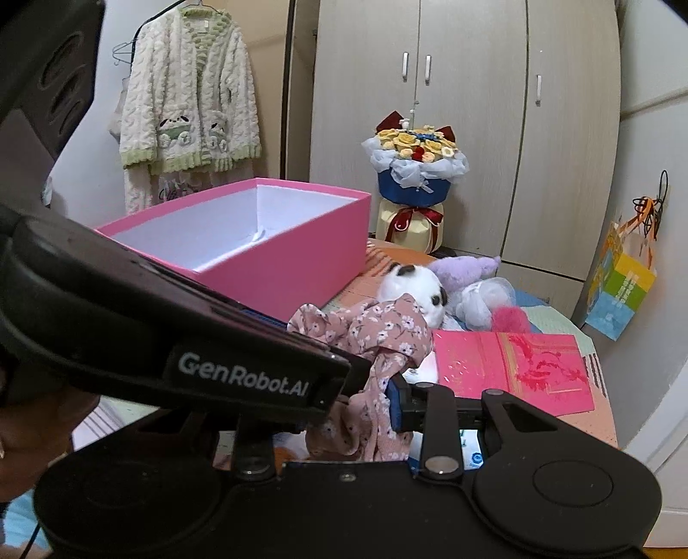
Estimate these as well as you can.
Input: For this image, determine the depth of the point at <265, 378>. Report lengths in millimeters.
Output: Looks like 66 millimeters.
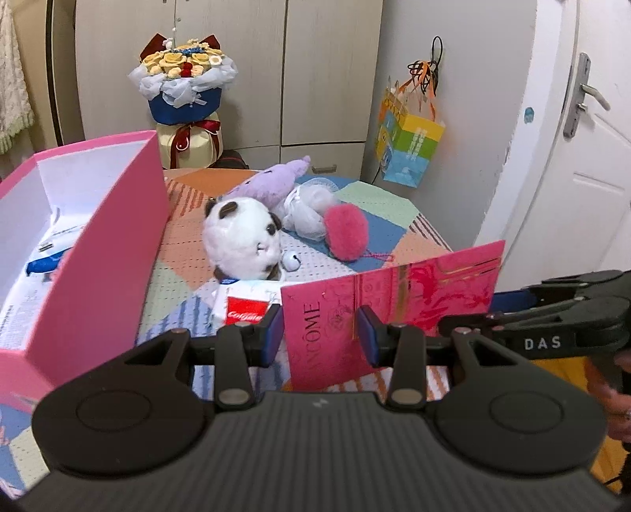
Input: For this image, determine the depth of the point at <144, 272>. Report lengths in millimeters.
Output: Looks like 245 millimeters.
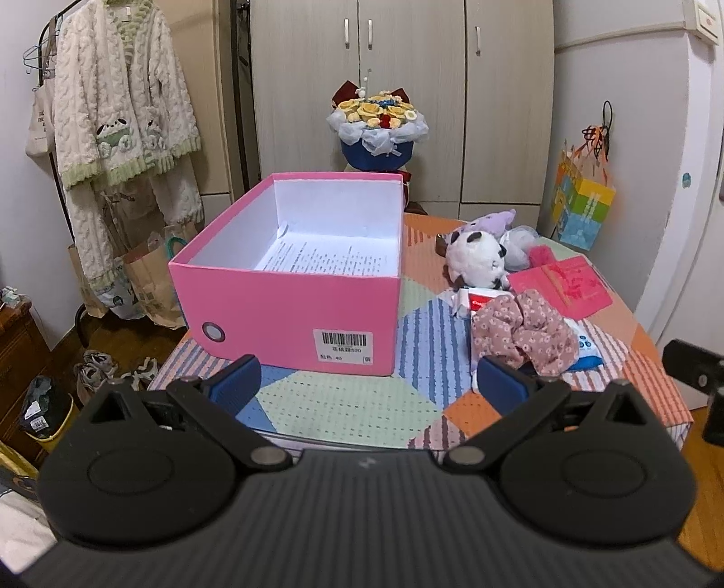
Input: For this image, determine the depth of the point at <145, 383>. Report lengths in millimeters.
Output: Looks like 1050 millimeters.
